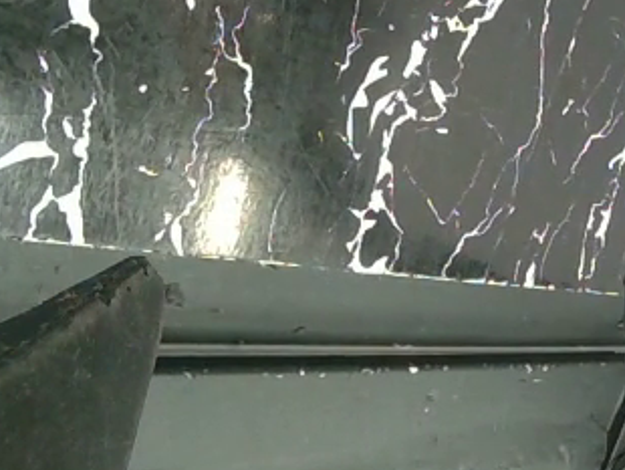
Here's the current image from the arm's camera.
- Checking: how far is the spot at x=440, y=460 from my camera right now in m?
- It's roughly 0.391 m from the lens.
- Checking: how far is the spot at x=333, y=79 from my camera right now in m?
- It's roughly 0.279 m from the lens.
- Checking: how far is the spot at x=166, y=103 from my camera right now in m?
- It's roughly 0.250 m from the lens.
